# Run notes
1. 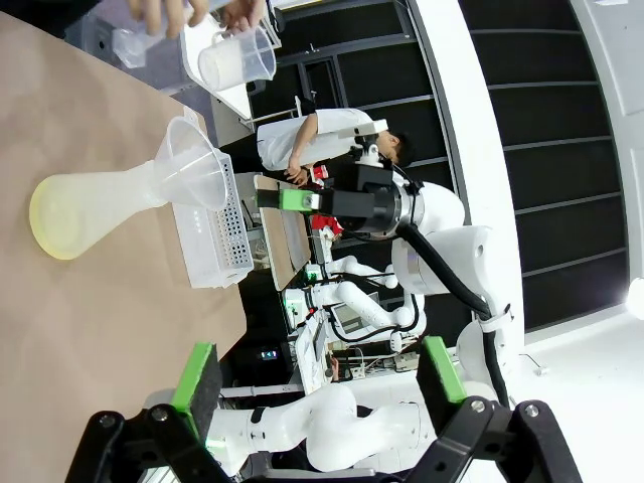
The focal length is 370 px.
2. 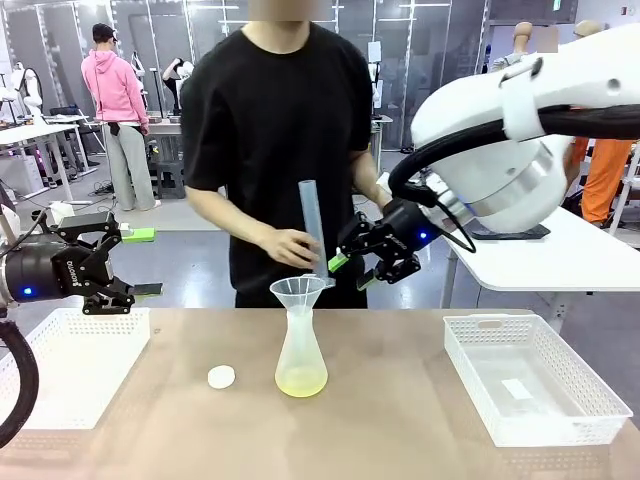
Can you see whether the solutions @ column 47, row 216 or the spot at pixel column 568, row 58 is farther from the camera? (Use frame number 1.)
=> spot at pixel column 568, row 58
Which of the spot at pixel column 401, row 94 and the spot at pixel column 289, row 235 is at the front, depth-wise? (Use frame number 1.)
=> spot at pixel column 289, row 235
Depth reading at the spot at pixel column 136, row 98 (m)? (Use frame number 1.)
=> 0.57
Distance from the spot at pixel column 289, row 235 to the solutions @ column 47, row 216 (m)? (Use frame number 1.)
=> 1.89
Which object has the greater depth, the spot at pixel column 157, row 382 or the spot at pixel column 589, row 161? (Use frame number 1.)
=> spot at pixel column 589, row 161
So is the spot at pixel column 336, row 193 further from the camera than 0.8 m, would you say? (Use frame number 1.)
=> No
